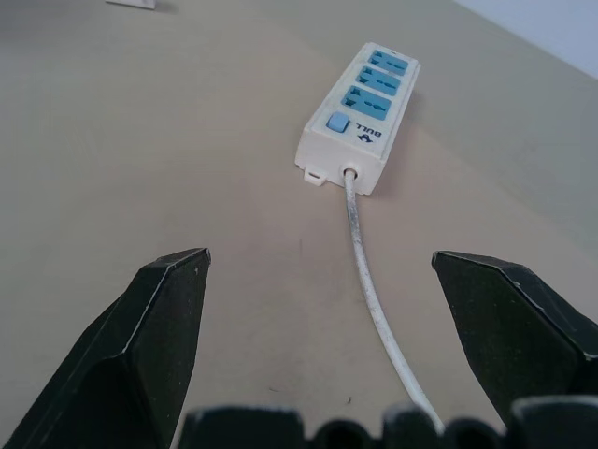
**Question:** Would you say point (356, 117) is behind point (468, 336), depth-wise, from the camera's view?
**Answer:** yes

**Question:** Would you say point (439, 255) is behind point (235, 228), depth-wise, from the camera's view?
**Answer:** no

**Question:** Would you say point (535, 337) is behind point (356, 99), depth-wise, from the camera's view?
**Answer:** no

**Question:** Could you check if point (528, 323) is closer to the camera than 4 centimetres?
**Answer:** no

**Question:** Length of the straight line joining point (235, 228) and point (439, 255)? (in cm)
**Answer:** They're about 13.8 centimetres apart.

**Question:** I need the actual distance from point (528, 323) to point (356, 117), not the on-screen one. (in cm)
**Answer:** ~20.3 centimetres

